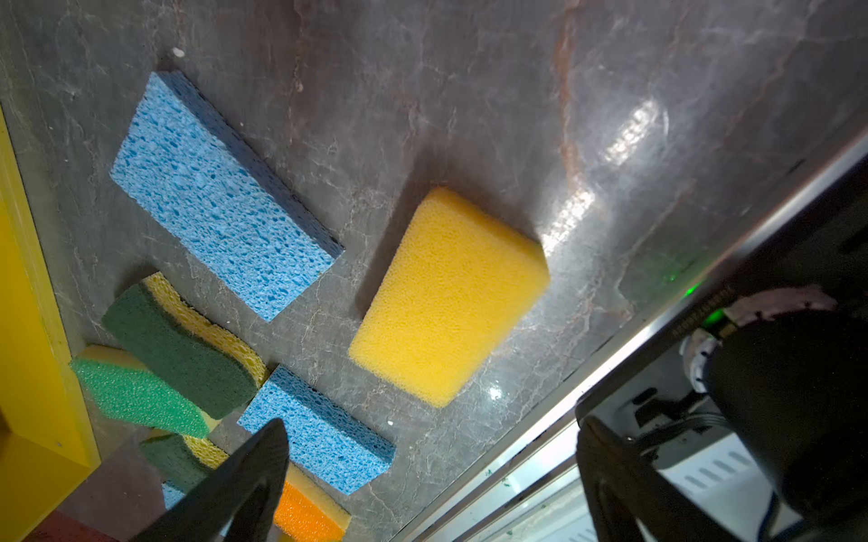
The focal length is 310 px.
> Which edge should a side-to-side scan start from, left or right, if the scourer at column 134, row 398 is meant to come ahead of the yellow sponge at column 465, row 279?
left
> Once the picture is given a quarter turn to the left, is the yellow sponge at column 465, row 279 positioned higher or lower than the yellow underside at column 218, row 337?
higher
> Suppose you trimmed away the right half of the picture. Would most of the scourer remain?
yes
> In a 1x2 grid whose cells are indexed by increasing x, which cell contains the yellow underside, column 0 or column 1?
column 0
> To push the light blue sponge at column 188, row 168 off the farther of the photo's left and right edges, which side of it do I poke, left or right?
left
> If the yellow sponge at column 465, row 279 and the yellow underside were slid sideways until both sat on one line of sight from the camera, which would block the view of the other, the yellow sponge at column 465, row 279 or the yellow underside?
the yellow sponge
